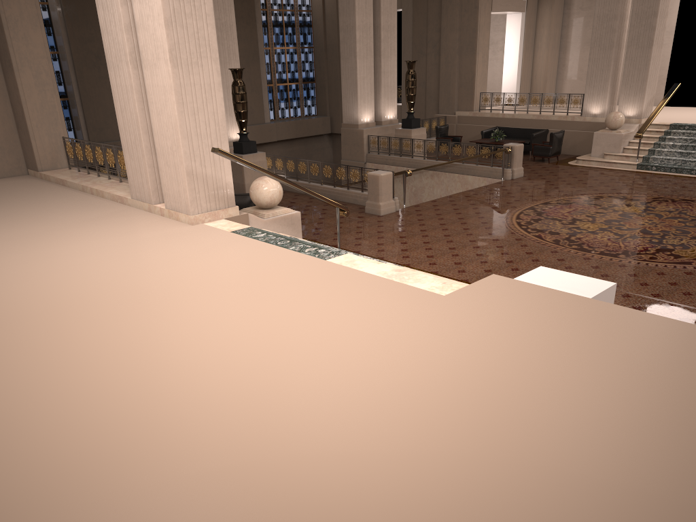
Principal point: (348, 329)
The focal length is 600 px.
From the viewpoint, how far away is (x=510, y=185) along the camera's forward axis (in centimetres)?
1438

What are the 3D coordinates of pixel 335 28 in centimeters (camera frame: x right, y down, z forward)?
(-50, -1203, 2394)

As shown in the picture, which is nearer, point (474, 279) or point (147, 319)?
point (147, 319)

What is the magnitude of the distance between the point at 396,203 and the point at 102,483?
33.2ft

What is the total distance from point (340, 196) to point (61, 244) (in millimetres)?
7219

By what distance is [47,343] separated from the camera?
4.64 metres

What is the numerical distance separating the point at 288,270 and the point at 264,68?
1953 cm

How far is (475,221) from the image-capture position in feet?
37.2

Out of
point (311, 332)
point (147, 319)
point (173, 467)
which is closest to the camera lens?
point (173, 467)

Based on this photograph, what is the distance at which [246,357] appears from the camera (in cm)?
430

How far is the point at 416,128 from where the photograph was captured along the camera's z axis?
57.7 feet

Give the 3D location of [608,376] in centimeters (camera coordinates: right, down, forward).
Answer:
(169, 30, 388)

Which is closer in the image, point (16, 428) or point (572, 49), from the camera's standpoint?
point (16, 428)

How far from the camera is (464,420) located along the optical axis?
347 centimetres

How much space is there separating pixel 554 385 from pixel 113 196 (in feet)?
26.0

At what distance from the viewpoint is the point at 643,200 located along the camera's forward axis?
12.5 m

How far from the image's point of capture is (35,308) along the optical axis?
5341 mm

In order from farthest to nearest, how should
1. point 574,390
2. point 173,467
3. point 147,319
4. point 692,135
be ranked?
point 692,135, point 147,319, point 574,390, point 173,467

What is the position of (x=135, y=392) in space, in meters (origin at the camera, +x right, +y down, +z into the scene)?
(-1.38, 0.41, 3.90)

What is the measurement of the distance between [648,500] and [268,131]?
2272 cm

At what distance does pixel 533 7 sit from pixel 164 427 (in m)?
24.2

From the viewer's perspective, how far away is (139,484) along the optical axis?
3039 millimetres

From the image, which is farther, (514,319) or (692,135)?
(692,135)
